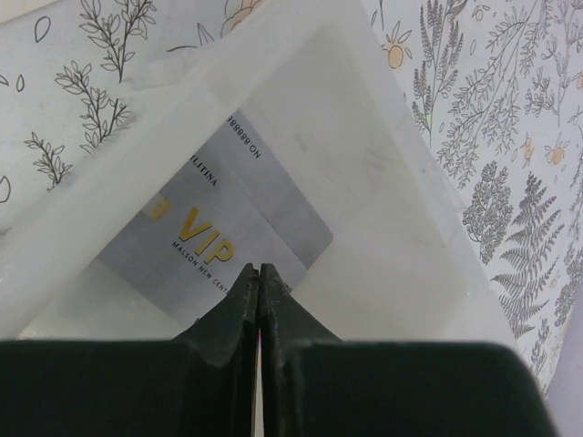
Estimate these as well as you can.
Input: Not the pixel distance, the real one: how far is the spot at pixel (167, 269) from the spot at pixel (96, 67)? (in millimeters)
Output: Approximately 76 millimeters
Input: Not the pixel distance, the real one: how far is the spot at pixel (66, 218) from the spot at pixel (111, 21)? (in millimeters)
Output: Approximately 91 millimeters
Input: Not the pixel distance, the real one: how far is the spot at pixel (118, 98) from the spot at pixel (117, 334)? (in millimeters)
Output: Approximately 88 millimeters
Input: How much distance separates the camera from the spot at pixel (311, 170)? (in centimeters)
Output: Approximately 15.3 centimeters
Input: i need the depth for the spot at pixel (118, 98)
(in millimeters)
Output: Approximately 130 millimeters
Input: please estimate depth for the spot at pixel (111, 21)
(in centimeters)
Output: Approximately 12.4 centimeters
